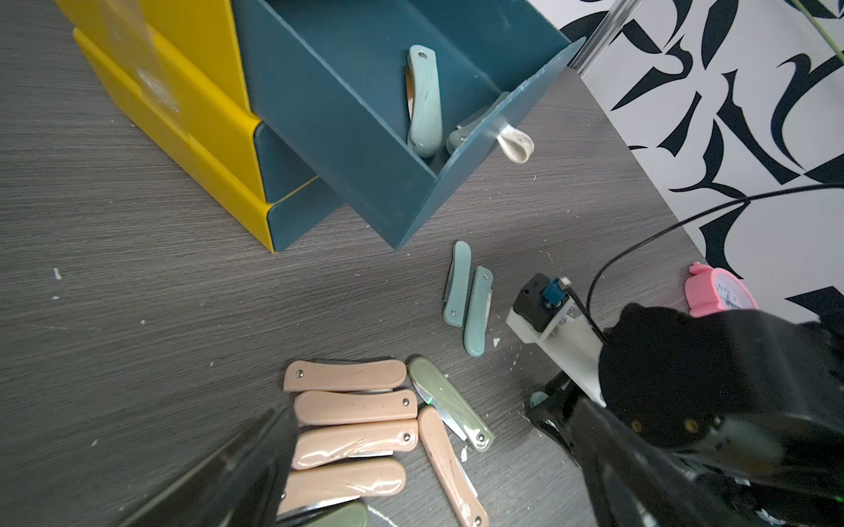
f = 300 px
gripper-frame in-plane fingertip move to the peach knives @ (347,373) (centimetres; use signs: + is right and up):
[-7, -11]
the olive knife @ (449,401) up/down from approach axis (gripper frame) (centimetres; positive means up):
-15
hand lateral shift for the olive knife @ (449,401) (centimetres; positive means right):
+2
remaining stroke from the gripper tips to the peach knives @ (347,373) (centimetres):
12
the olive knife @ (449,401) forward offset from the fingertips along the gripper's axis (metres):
0.12
